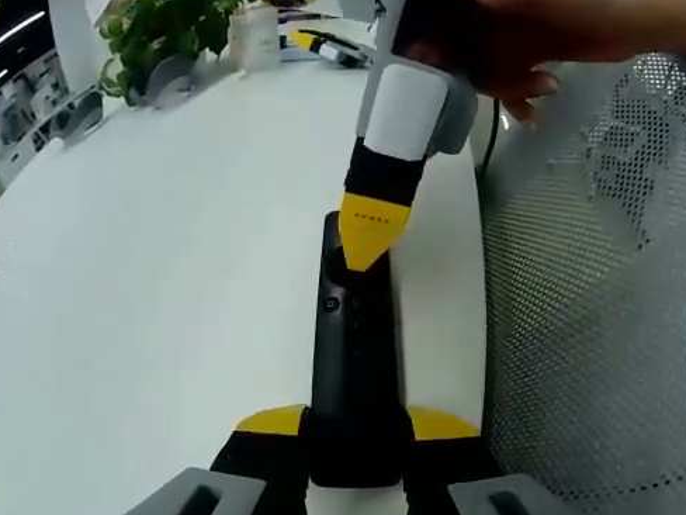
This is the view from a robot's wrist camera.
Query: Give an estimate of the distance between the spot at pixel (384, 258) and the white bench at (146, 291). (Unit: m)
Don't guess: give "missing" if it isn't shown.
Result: 0.157 meters.
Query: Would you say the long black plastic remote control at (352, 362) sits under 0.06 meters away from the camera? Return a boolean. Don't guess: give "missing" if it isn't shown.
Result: False
